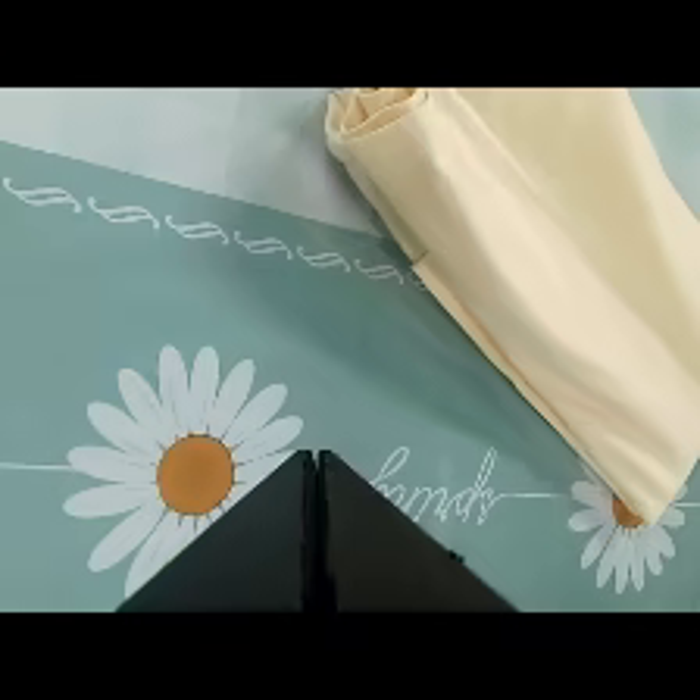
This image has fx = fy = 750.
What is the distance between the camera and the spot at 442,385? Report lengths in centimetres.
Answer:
42.6 centimetres
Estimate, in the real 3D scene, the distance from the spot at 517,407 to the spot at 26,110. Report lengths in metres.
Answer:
0.309 metres
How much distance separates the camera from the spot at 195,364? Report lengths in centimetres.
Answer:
35.1 centimetres
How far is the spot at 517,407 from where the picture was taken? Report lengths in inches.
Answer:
17.9 inches
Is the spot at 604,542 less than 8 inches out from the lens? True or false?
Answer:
false
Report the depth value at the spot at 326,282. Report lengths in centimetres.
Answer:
38.8 centimetres
